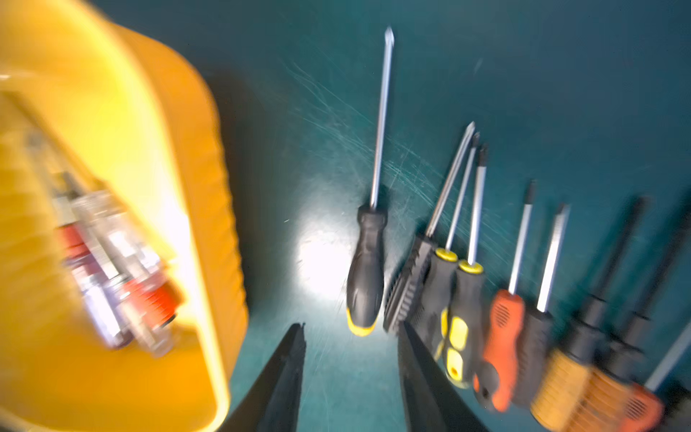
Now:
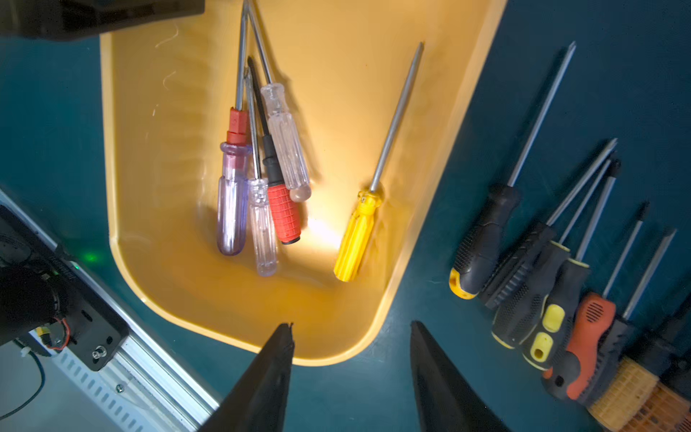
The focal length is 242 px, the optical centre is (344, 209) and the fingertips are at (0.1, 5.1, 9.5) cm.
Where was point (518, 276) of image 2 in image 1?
[409, 299]
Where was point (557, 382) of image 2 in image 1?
[484, 394]
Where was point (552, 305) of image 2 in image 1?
[455, 318]
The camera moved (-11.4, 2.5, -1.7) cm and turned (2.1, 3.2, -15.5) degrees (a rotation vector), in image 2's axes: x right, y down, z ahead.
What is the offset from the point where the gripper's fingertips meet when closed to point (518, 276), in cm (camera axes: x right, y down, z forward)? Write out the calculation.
Match in image 1: (409, 299)
Lens distortion: small
Without the rotation = (409, 299) rotated by (-2.1, -3.2, 15.5) degrees = (368, 321)
Disparity in x = 368 - 518 = -150 px
Pixels from centre = 368 - 344 = 24 px
Depth = (focal length · move right - pixels from centre · move ahead) / disparity = (242 · (-11.4) - 24 · (-1.7)) / (-150) = (-2758.8 - (-40.8)) / (-150) = -2718 / (-150) = 18.1 cm
Right of the camera ≈ 13.1 cm
Down from the camera ≈ 4.7 cm
From the fingertips = (right, down, depth) - fingertips = (13.1, 4.7, 18.1) - (0.1, 5.1, 9.5) = (13.0, -0.4, 8.6) cm
Between the fingers? no
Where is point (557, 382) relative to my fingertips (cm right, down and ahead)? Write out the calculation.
Match in image 1: (484, 394)
Lens distortion: small
Without the rotation = (484, 394) rotated by (-2.1, -3.2, 15.5) degrees = (415, 433)
Disparity in x = 415 - 557 = -142 px
Pixels from centre = 415 - 344 = 71 px
Depth = (focal length · move right - pixels from centre · move ahead) / disparity = (242 · (-11.4) - 71 · (-1.7)) / (-142) = (-2758.8 - (-120.7)) / (-142) = -2638.1 / (-142) = 18.6 cm
Right of the camera ≈ 16.4 cm
Down from the camera ≈ 12.4 cm
From the fingertips = (right, down, depth) - fingertips = (16.4, 12.4, 18.6) - (0.1, 5.1, 9.5) = (16.3, 7.3, 9.1) cm
Between the fingers? no
